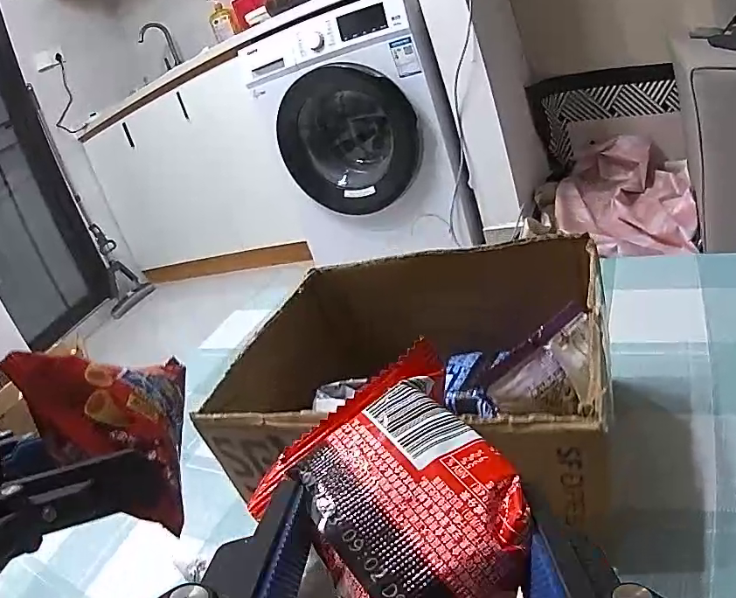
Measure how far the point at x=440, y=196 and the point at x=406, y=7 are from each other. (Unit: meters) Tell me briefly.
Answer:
Just about 0.73 meters.
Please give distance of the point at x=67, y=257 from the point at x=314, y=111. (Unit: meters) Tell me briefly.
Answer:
Close to 1.71 meters.
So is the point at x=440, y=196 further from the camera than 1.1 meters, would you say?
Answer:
Yes
